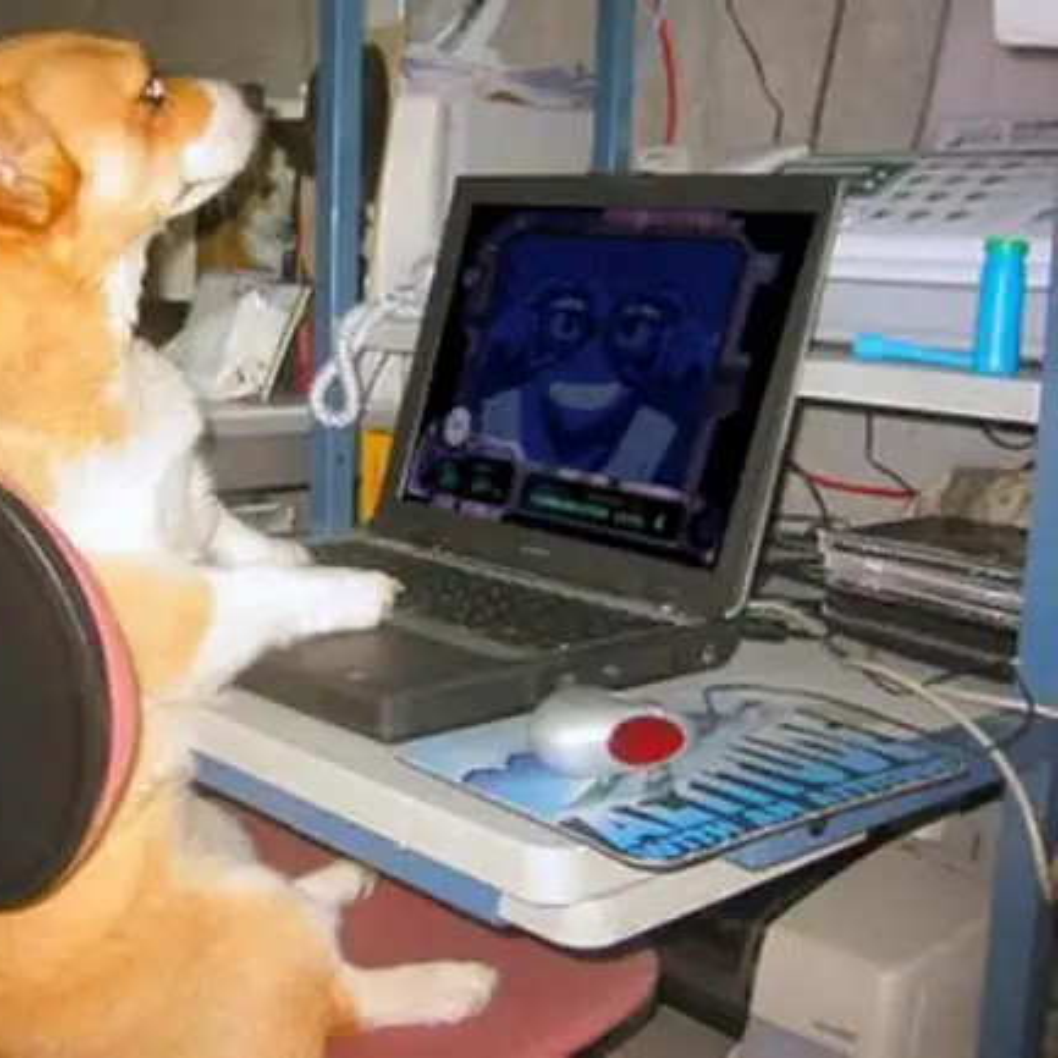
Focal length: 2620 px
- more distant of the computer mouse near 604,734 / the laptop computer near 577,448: The laptop computer
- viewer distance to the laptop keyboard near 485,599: 1.84 metres
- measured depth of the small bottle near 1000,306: 1.74 metres
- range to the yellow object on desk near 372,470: 2.27 metres
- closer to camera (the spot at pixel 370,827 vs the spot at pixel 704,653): The spot at pixel 370,827
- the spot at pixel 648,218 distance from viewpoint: 1.90 metres
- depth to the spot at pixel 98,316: 1.69 metres
